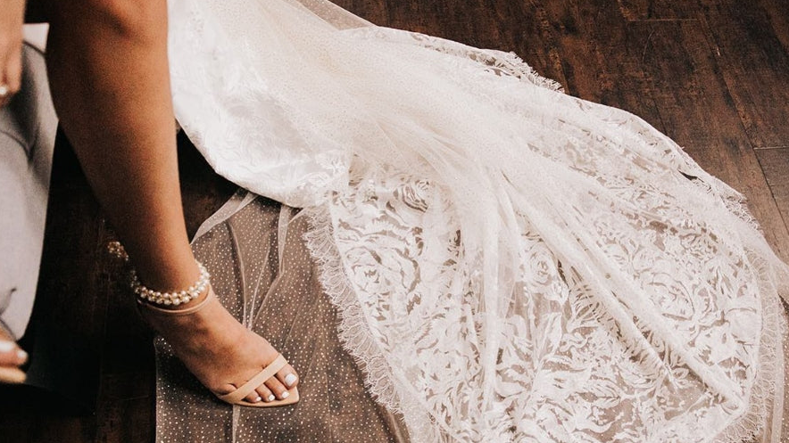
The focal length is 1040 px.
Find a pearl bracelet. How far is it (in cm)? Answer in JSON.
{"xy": [157, 293], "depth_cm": 93.4}
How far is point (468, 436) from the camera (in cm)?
97.2
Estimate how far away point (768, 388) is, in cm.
100.9
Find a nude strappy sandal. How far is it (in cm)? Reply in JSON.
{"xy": [243, 389], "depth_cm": 99.2}
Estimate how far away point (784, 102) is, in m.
1.310
